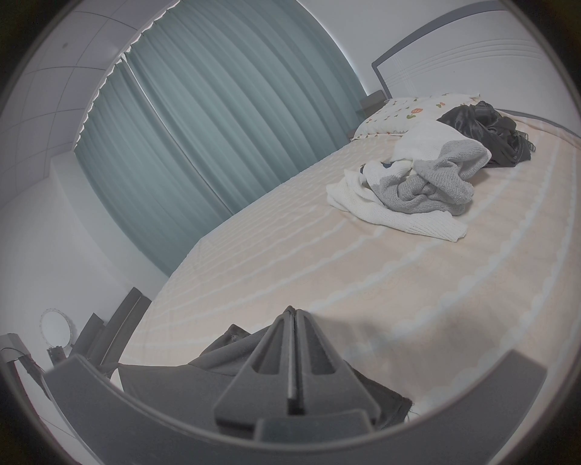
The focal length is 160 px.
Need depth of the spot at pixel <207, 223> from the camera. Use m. 1.64 m
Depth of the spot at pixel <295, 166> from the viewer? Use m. 1.39 m
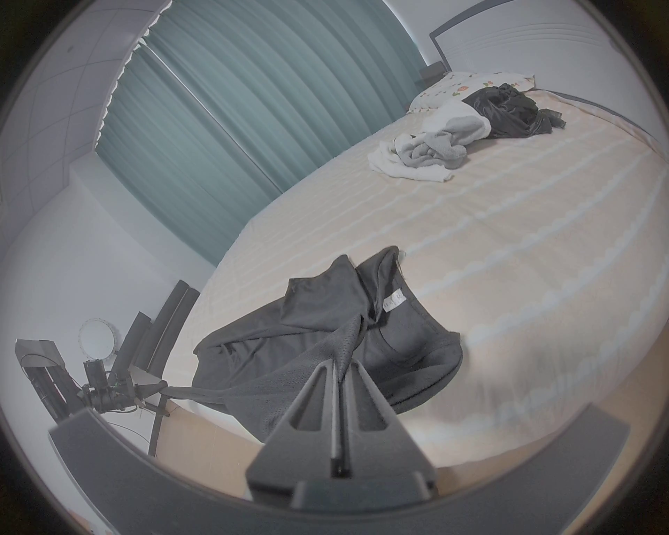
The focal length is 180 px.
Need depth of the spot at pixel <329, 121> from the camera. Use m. 1.25 m
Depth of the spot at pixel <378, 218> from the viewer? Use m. 0.36 m
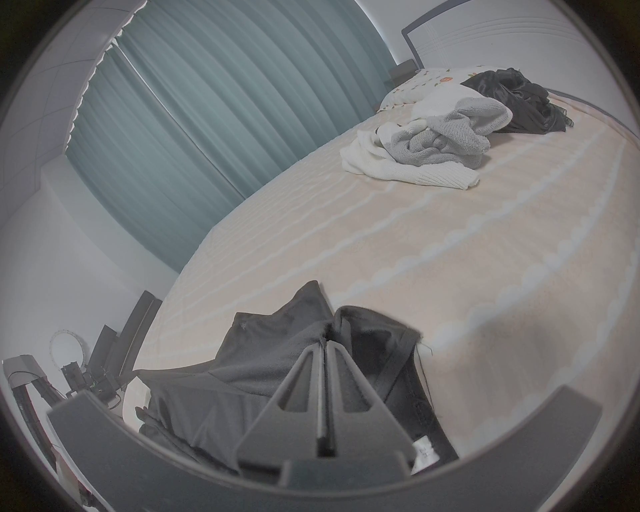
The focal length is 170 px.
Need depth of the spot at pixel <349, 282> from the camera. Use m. 0.19 m
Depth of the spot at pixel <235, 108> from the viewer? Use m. 1.01 m
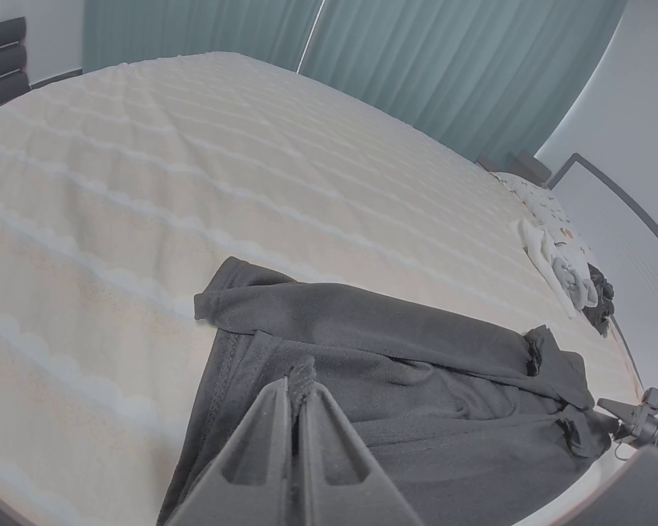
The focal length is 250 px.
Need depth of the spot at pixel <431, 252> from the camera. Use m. 0.38 m
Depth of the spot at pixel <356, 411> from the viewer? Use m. 0.16 m
